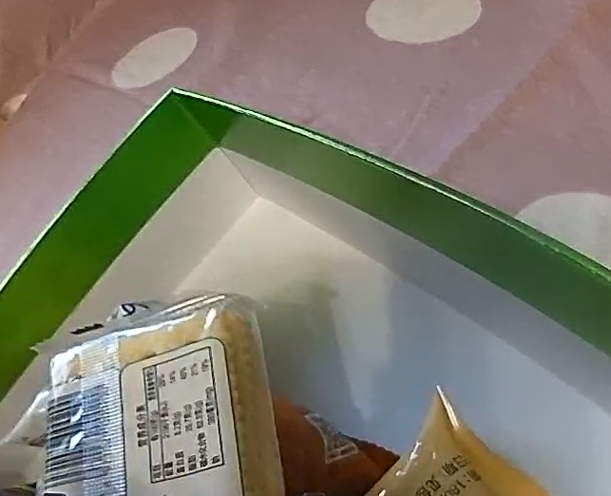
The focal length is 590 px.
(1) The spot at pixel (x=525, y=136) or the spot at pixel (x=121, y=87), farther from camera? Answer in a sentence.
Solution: It would be the spot at pixel (x=121, y=87).
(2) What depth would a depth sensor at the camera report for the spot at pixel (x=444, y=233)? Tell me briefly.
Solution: Somewhere near 15.7 centimetres.
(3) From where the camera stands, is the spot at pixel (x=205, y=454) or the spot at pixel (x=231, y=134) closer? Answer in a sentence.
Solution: The spot at pixel (x=205, y=454) sits closer.
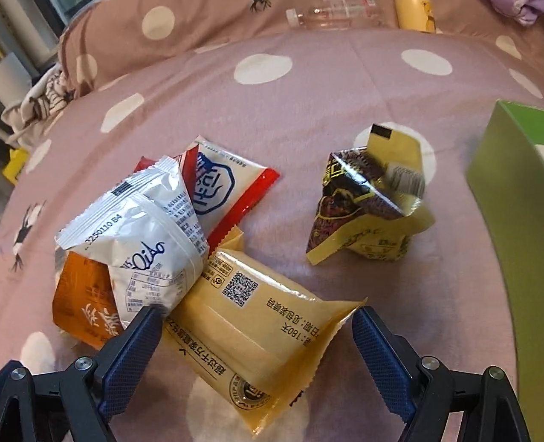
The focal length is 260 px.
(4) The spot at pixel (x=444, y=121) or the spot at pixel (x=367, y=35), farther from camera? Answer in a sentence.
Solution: It would be the spot at pixel (x=367, y=35).
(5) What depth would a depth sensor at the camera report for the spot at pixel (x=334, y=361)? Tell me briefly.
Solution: Somewhere near 11.9 centimetres.
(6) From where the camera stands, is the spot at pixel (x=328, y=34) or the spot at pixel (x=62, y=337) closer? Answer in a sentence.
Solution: The spot at pixel (x=62, y=337) sits closer.
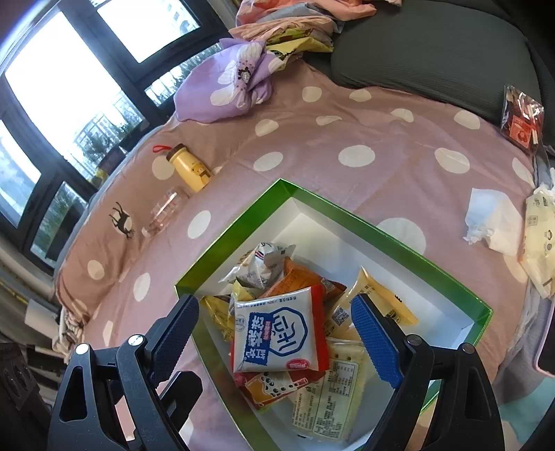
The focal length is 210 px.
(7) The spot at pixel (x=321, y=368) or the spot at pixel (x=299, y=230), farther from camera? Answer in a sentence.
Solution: It would be the spot at pixel (x=299, y=230).
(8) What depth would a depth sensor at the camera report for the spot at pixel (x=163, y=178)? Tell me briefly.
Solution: Somewhere near 52.5 centimetres.
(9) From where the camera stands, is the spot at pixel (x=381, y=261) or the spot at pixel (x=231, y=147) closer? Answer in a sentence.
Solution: The spot at pixel (x=381, y=261) sits closer.
